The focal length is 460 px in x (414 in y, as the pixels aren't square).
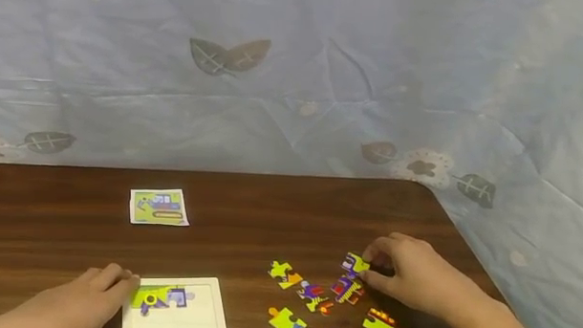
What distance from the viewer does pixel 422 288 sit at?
507 millimetres

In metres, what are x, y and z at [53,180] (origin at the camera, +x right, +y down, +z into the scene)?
(-0.325, 0.026, 0.583)

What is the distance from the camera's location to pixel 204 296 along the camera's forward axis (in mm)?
509

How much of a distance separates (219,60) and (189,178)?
226 millimetres

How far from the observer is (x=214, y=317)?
0.49 meters

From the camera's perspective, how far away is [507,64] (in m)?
0.61

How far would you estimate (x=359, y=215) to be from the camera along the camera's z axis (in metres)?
0.70

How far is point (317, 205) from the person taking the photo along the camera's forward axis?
68.6 cm

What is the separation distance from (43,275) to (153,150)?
9.33 inches

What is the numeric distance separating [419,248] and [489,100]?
240mm

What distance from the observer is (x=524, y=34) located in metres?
0.57

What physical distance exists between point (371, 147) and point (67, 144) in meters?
0.43

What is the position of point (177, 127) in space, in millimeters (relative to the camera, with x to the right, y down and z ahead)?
(-148, -53, 589)

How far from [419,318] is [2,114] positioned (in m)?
0.56

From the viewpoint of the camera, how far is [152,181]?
0.64 m

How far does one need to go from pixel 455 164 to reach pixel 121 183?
1.550ft

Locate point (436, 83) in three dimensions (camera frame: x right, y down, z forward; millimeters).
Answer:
(171, -109, 624)

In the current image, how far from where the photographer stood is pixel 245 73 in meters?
0.54
